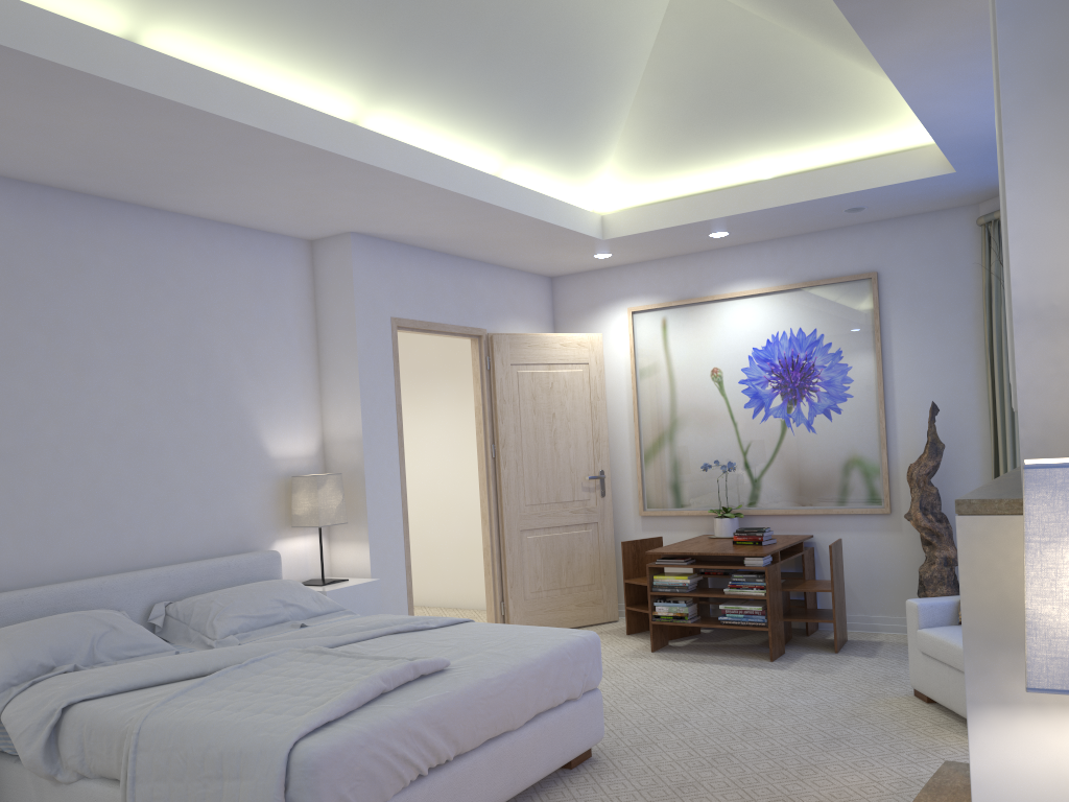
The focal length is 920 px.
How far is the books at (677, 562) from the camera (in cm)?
549.6
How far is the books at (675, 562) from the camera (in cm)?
549.6
